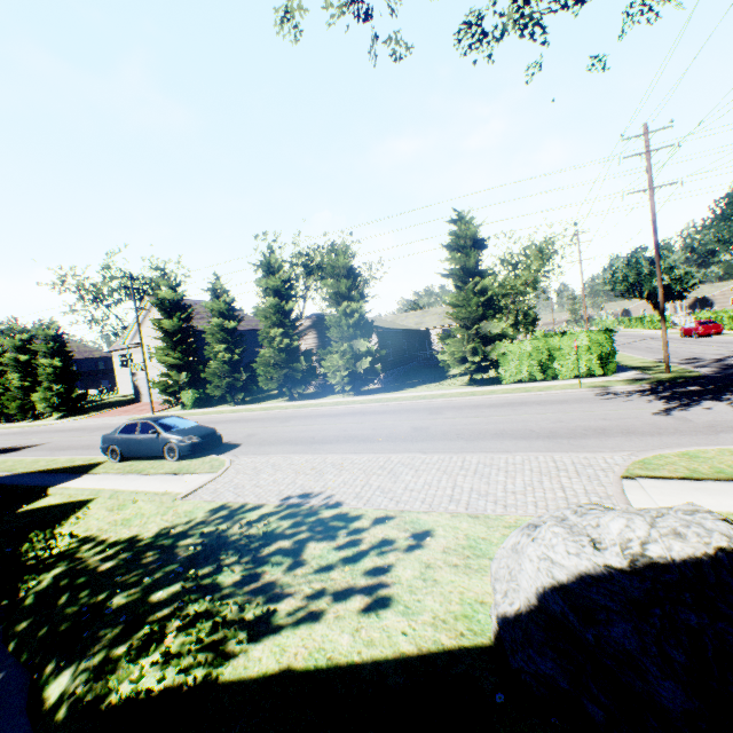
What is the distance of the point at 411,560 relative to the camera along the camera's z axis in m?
5.62

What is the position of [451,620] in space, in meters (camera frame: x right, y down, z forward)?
(1.01, 3.00, 4.33)

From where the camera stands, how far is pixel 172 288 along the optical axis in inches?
1259

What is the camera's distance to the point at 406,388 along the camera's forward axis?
2630cm

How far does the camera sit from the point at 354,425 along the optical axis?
1602 cm

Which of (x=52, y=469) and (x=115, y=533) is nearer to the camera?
(x=115, y=533)

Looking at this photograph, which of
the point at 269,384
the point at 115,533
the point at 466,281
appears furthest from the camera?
the point at 269,384

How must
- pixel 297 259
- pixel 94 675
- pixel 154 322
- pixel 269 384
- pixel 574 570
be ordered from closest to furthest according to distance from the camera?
1. pixel 574 570
2. pixel 94 675
3. pixel 269 384
4. pixel 154 322
5. pixel 297 259

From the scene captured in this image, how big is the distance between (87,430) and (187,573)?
27266 mm

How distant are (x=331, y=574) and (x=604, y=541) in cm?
372

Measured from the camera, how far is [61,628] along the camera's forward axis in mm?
5438

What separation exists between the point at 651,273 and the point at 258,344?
63.1m

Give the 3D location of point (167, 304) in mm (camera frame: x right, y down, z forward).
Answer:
(-16918, -5314, 31203)

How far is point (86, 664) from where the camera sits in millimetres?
4578

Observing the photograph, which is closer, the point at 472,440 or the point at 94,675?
the point at 94,675

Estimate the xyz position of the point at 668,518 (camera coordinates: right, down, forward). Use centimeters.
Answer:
(324, 163, 393)

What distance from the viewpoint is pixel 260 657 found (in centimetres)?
416

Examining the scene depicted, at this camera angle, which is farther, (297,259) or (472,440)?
(297,259)

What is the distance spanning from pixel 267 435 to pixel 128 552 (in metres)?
9.23

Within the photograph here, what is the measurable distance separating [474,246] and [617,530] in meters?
21.2

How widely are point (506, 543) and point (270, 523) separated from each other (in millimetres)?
4779

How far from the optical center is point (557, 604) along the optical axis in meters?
3.38

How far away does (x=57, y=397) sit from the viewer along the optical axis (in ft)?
126
